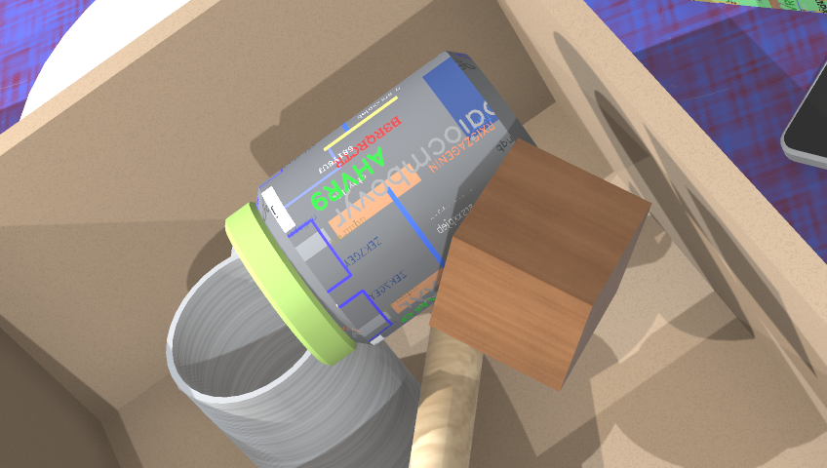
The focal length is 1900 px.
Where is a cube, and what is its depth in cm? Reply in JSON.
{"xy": [537, 263], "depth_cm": 64.0}
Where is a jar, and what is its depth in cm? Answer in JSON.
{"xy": [375, 208], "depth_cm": 70.4}
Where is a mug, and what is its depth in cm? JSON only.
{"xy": [300, 404], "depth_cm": 77.7}
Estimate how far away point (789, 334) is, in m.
0.692
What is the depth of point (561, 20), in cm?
72.2
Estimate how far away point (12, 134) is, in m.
0.825
